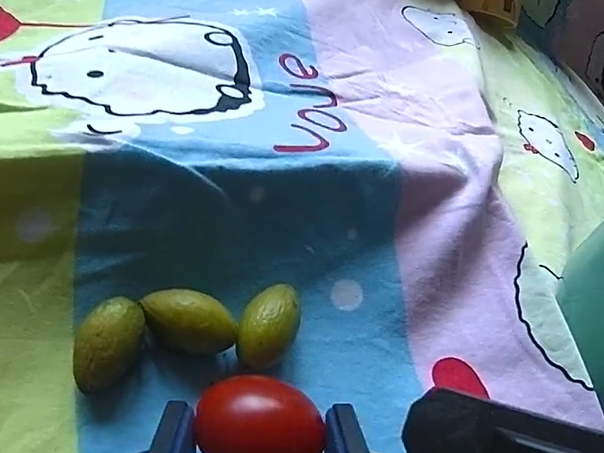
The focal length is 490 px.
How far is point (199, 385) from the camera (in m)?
0.146
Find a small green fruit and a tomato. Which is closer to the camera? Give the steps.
Small green fruit: at (270, 318), depth: about 14.8 cm
Tomato: at (257, 429), depth: about 11.0 cm
Compare the depths: 11.0 < 14.8
Answer: tomato
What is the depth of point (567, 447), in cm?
7.4
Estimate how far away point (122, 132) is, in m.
0.144
